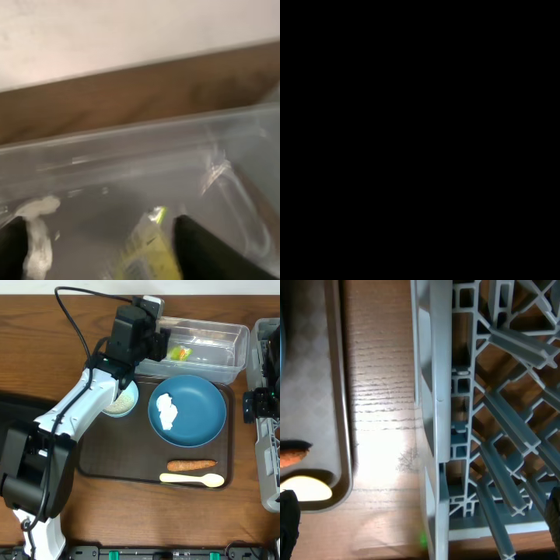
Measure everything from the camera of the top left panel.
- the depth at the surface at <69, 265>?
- I'd say 8.9 in.
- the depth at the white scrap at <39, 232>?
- I'd say 9.1 in.
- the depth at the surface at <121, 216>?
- I'd say 10.5 in.
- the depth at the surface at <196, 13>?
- I'd say 15.5 in.
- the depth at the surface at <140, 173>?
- I'd say 11.9 in.
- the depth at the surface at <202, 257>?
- I'd say 2.9 in.
